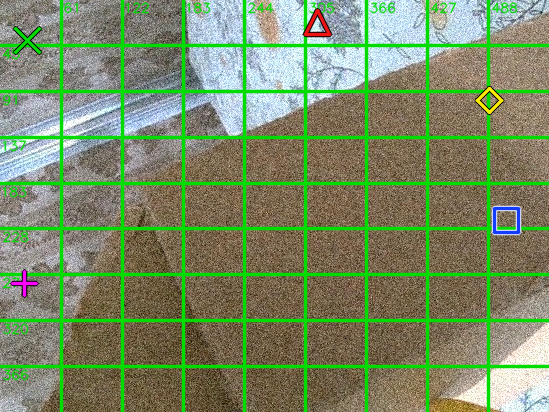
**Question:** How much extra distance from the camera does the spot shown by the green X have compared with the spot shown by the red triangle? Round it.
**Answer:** 9in

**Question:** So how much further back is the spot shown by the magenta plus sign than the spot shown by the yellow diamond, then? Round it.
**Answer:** 22in

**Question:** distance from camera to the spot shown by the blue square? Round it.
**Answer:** 3in

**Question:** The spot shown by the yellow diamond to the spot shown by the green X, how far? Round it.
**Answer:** 22in

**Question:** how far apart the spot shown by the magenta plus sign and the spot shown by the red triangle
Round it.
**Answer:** 21in

